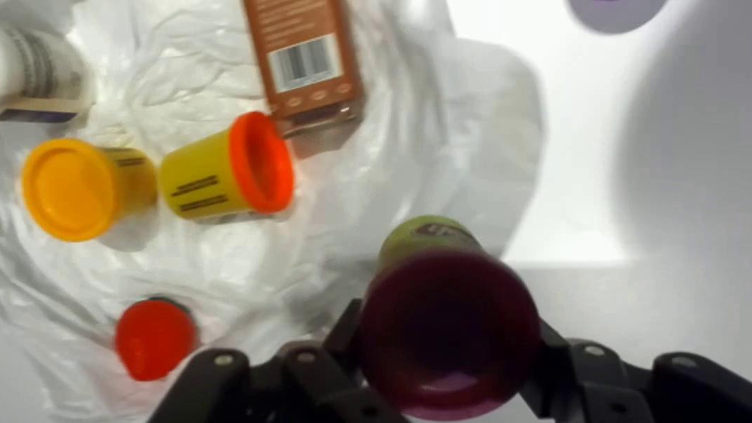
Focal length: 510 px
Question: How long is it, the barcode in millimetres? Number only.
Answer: 31

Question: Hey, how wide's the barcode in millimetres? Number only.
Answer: 17

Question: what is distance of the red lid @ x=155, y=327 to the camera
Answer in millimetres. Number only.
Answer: 289

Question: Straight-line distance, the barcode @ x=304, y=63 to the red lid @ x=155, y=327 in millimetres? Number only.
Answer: 166

